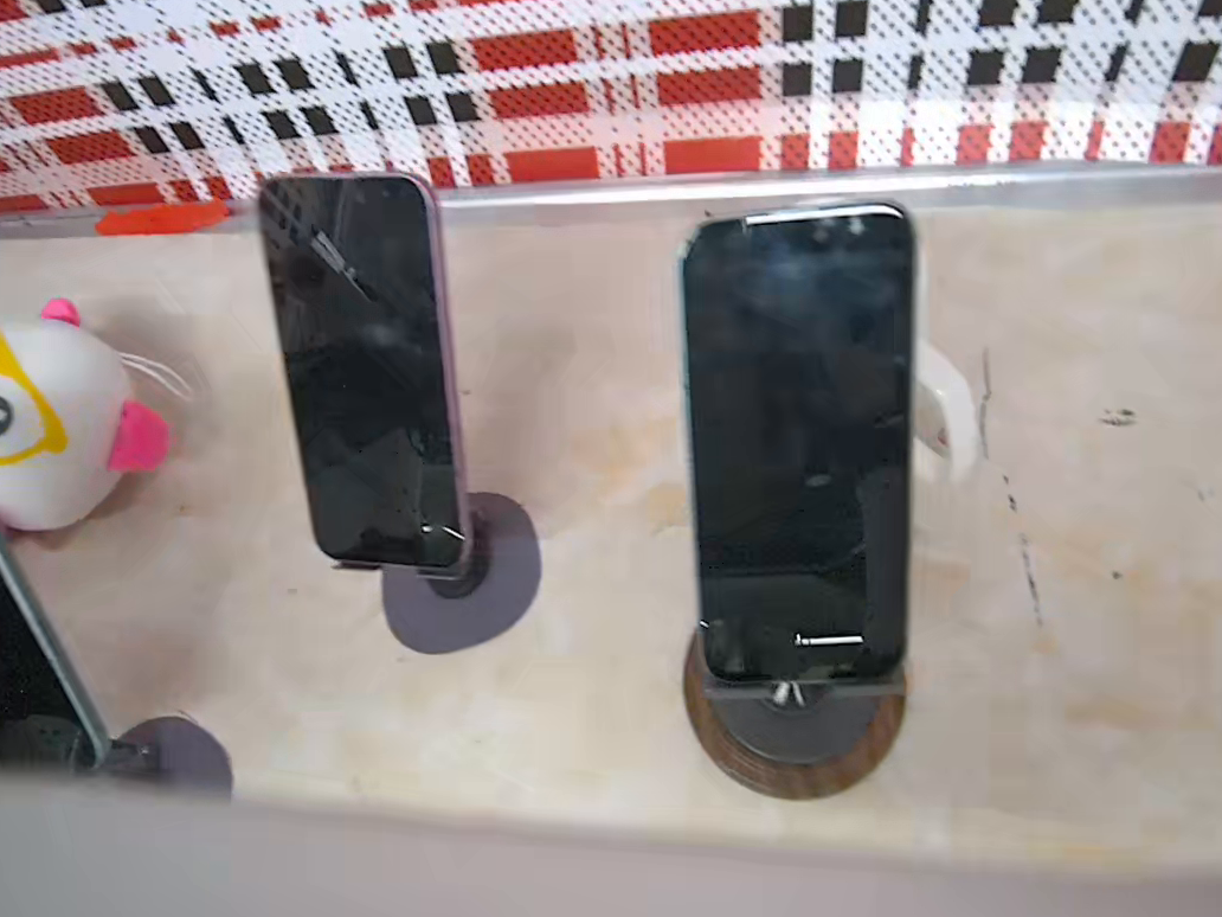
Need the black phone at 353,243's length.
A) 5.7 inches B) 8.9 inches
A)
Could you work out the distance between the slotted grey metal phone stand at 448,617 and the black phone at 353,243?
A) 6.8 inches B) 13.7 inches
A)
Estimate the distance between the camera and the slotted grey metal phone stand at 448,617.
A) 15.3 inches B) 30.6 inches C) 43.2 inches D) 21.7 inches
A)
